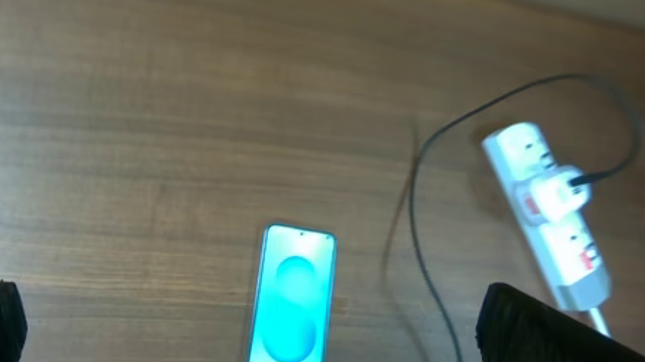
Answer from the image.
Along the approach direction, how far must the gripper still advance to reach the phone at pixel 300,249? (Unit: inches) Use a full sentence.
Moving straight along its axis, the tool tip reaches the level of the phone at pixel 300,249 after 11.2 inches.
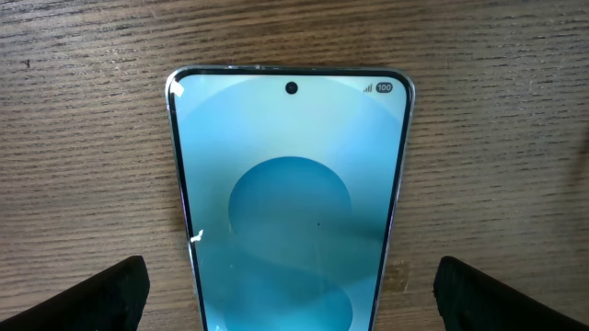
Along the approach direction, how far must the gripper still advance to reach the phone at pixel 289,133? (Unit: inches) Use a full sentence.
Moving straight along its axis, the tool tip reaches the level of the phone at pixel 289,133 after 0.6 inches.
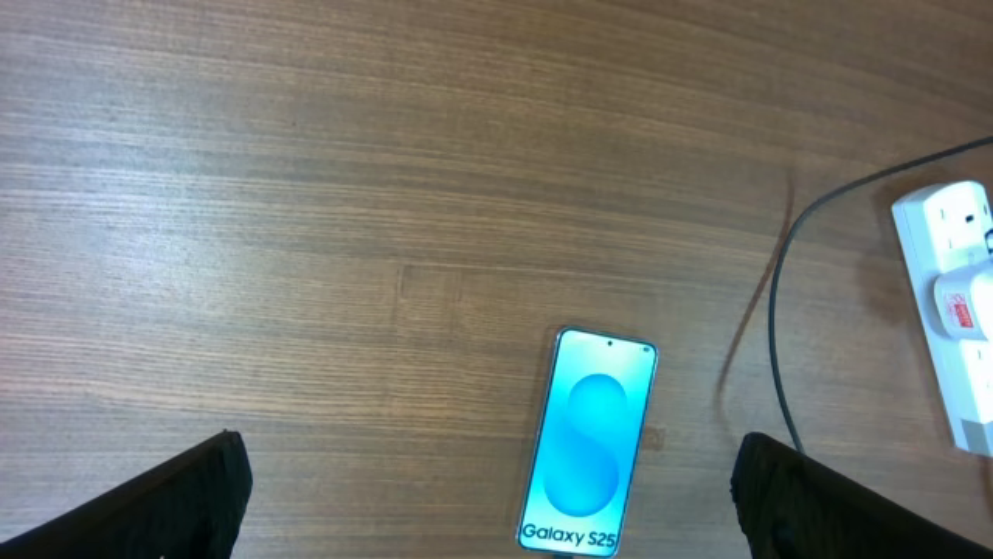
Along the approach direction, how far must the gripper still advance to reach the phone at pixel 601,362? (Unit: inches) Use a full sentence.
Moving straight along its axis, the tool tip reaches the level of the phone at pixel 601,362 after 7.9 inches.
